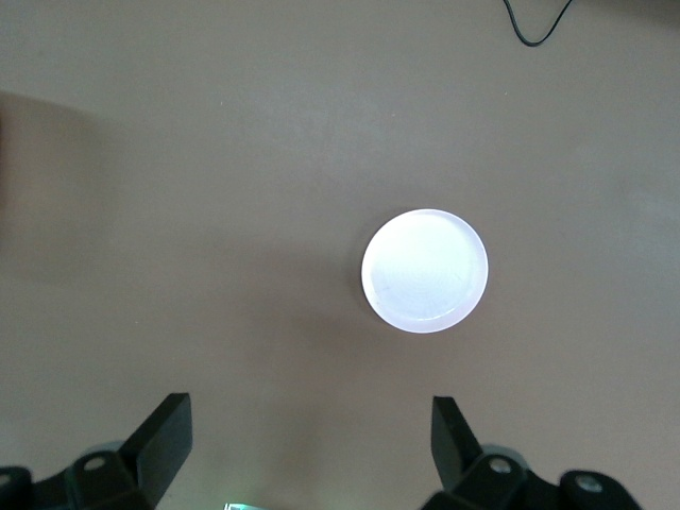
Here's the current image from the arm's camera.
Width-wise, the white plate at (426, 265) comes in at 7.2 inches.
